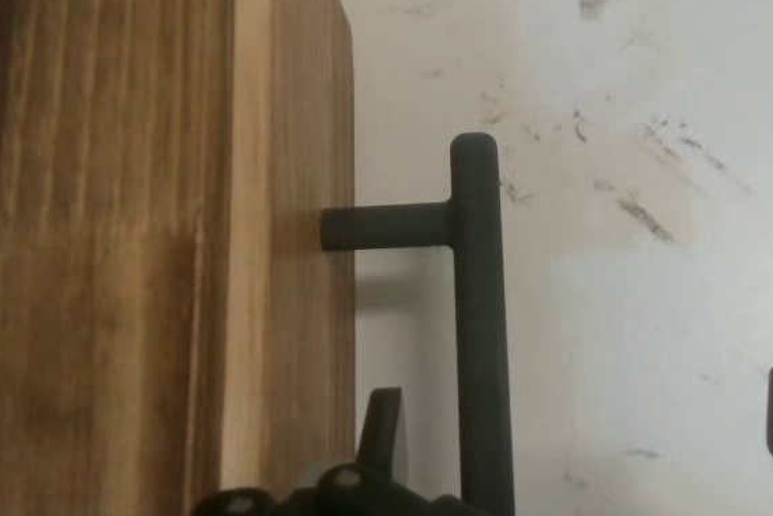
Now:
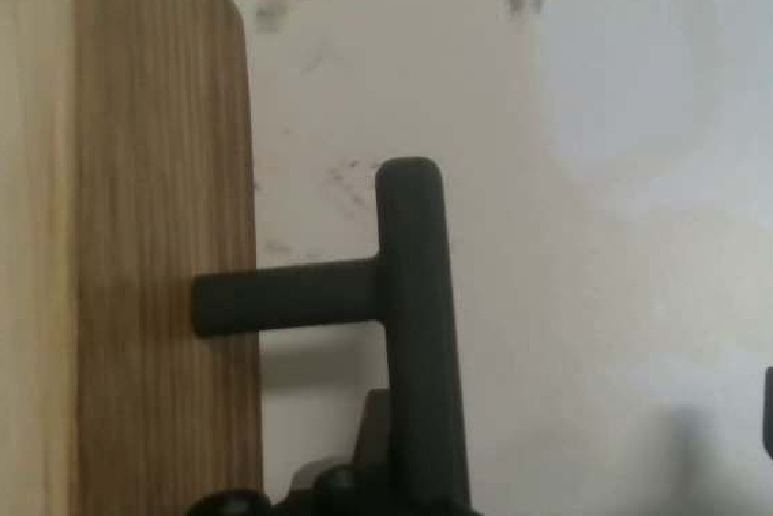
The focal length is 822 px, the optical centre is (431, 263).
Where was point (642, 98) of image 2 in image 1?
out of view
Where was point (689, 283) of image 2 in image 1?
out of view
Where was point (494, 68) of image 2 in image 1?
out of view
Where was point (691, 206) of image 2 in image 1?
out of view
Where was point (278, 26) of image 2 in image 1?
[601, 12]
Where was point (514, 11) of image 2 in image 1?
out of view
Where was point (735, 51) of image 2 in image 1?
out of view
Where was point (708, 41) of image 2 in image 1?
out of view
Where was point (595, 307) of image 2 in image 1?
out of view
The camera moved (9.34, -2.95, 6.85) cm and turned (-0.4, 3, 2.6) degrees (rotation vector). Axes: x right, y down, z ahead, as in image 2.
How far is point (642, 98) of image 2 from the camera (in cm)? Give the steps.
Match in image 1: out of view, so can't triangulate
Depth ≈ 24.8 cm
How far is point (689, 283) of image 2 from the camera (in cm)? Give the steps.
Match in image 1: out of view, so can't triangulate
Depth ≈ 23.6 cm
